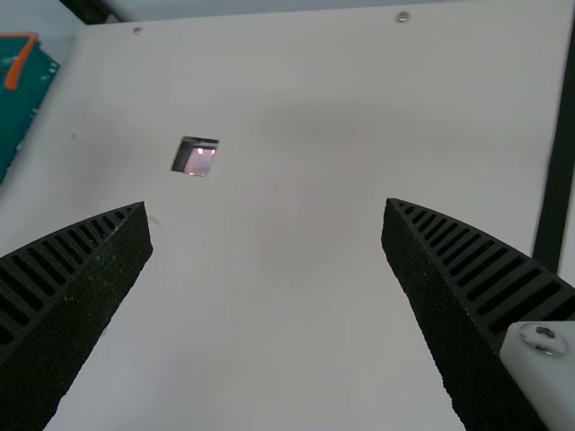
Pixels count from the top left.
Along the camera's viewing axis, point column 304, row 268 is 357 millimeters out.
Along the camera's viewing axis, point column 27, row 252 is 81 millimeters out.
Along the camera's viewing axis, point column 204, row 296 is 391 millimeters out.
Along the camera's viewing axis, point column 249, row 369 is 348 millimeters out.
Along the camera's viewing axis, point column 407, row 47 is 386 millimeters out.
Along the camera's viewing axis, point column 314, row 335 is 334 millimeters out.
